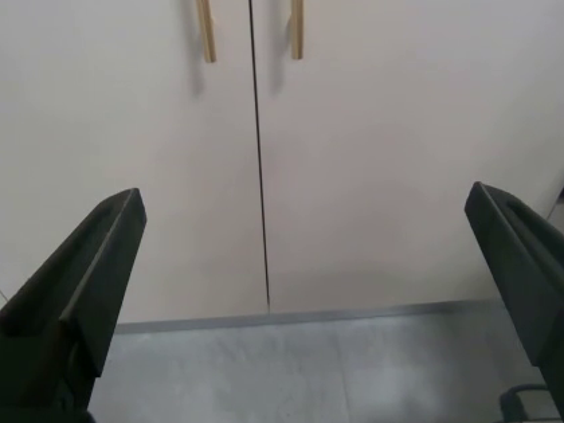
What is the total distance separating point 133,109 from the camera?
18.24 inches

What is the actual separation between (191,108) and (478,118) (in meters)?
0.327

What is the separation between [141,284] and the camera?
66.6 centimetres

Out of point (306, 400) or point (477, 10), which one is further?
point (306, 400)

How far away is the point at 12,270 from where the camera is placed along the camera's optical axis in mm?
613

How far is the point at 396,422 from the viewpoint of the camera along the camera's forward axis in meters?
0.736

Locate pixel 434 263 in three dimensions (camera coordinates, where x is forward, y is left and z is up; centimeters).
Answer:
(69.5, -24.0, -8.2)

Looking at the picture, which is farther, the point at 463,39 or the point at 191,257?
the point at 191,257

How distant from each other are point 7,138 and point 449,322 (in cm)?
80.7

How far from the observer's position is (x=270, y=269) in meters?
0.673

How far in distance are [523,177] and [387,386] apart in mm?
429

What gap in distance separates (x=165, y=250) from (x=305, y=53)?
0.336 meters

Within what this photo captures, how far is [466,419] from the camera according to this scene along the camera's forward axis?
738 millimetres

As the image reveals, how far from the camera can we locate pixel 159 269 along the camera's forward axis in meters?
0.646

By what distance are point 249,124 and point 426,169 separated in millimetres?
234

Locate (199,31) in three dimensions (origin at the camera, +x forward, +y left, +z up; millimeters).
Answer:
(415, 78, 170)

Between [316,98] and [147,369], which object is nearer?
[316,98]

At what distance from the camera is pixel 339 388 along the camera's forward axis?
2.561 ft

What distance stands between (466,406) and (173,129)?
2.192ft

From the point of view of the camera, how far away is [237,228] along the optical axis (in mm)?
603

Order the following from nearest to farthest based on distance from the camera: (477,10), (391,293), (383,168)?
(477,10) → (383,168) → (391,293)

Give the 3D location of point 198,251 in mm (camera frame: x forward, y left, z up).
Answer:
(629, 121, -57)

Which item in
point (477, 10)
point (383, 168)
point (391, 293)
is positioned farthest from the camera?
point (391, 293)
